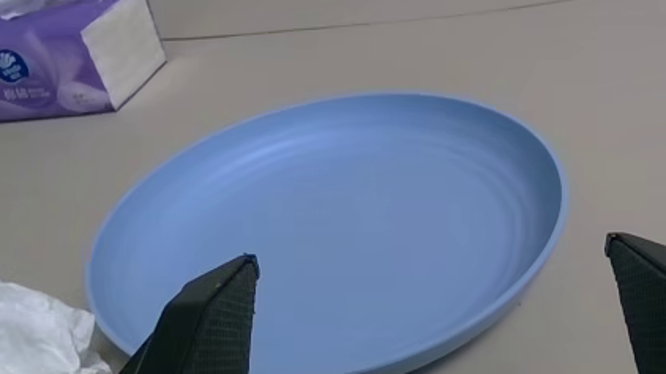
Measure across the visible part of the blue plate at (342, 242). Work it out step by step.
Actual span ≈ 18.1 cm
Edge pixels: (92, 305), (565, 187)
Span in pixels = √((565 - 92)² + (305 - 187)²) = 487 px
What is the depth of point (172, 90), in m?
0.453
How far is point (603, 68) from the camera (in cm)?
36.5
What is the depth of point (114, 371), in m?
0.226
